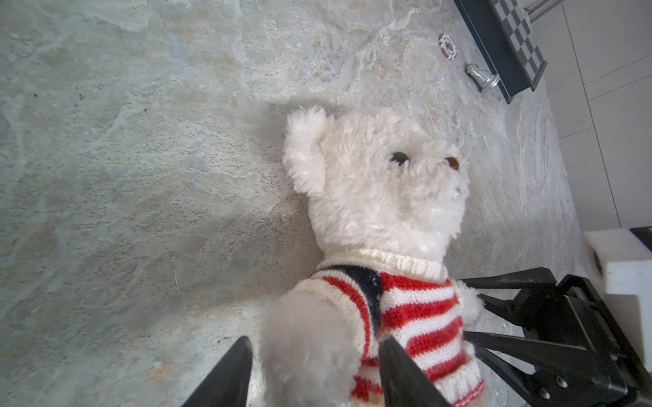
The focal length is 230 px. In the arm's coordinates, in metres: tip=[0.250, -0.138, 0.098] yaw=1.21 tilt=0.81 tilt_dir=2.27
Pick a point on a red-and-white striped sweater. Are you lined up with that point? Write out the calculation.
Red-and-white striped sweater: pixel (419, 313)
Going straight down, the gripper lands at: (258, 314)
Error right in the picture ≈ 0.073 m
Error up in the picture ≈ 0.006 m
Picture right, in the arm's axes = (cos(yaw), sin(yaw)) = (cos(1.21), sin(1.21)) = (0.353, 0.936)
Picture up, in the arm's axes = (-sin(yaw), cos(yaw)) = (-0.936, 0.353)
Move = error right × picture right + error up × picture up = 0.073 × (0.353, 0.936) + 0.006 × (-0.936, 0.353) = (0.020, 0.070) m
New position = tip + move = (0.250, -0.138) + (0.020, 0.070) = (0.270, -0.068) m
Length of the move = √(0.020² + 0.070²) = 0.073 m
Lined up (within 0.02 m)? 0.073 ≥ 0.02, so no
